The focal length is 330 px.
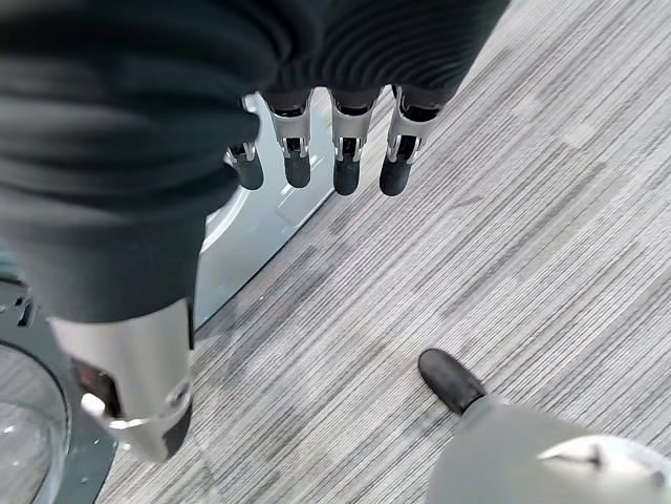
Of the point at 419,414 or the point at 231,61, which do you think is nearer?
the point at 231,61

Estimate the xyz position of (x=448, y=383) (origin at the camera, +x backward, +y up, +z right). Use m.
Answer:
(-0.515, -0.180, 0.199)

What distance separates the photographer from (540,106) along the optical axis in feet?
1.953

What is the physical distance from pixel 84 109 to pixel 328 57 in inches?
1.89

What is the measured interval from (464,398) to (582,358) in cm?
18.2

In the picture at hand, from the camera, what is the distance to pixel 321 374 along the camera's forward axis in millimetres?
622

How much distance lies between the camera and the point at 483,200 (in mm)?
591

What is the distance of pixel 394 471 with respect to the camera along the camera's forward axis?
0.543 m

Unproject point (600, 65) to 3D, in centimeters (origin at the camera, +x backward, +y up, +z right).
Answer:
(-57.8, 35.3, 49.2)

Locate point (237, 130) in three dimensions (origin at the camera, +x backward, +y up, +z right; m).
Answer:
(-0.060, 0.025, -0.015)

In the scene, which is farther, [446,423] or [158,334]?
[446,423]

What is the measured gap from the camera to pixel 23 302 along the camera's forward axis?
1.308ft

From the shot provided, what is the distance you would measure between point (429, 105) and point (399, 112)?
0.023 meters

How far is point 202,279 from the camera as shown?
1.997ft

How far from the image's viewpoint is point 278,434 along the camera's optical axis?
626mm

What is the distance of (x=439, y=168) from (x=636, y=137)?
0.990ft

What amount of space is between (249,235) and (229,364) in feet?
0.946

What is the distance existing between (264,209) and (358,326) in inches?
10.73

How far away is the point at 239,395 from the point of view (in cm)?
67.4

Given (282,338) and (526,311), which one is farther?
(282,338)

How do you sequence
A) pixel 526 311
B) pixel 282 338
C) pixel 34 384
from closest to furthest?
pixel 34 384
pixel 526 311
pixel 282 338

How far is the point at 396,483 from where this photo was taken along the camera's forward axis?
53.8cm

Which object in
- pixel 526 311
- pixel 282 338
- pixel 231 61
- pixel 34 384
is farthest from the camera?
pixel 282 338
